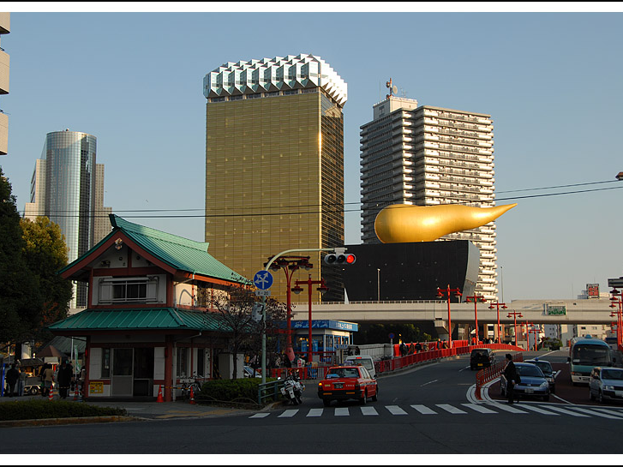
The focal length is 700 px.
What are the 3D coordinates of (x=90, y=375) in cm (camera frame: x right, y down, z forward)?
(-1047, 673, 3286)

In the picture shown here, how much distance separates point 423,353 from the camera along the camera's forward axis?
2551 inches

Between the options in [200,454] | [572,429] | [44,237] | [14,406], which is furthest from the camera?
[44,237]

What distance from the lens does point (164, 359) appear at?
3220 centimetres

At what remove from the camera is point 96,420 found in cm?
2184

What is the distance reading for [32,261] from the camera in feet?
178

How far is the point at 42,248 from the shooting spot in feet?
180

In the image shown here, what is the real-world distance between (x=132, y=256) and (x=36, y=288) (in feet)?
47.3

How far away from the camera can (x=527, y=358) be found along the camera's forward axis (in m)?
73.2

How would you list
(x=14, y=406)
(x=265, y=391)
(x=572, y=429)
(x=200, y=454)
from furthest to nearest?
(x=265, y=391) → (x=14, y=406) → (x=572, y=429) → (x=200, y=454)

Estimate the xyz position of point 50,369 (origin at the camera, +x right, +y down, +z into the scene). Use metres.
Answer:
(-12.78, 6.68, 34.01)

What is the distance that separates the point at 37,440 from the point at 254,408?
12.3 metres

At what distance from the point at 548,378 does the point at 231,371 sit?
16.8 meters

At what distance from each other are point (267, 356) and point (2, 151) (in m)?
34.6

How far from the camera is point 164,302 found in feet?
110

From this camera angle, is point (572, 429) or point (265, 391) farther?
point (265, 391)

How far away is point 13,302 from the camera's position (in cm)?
4351

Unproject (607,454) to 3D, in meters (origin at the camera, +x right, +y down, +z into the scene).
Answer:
(5.12, 3.83, 12.18)

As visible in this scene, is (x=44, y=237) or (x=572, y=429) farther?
(x=44, y=237)

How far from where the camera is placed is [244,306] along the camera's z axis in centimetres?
3523

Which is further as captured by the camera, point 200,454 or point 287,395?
point 287,395

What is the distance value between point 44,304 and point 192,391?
22916 mm

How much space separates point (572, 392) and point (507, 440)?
74.2 ft
